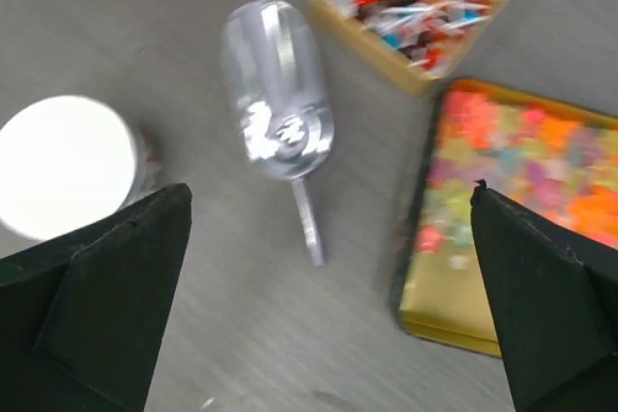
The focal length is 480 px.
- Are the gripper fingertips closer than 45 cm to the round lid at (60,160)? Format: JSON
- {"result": true}
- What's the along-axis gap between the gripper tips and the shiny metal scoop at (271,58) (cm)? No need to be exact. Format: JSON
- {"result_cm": 16}
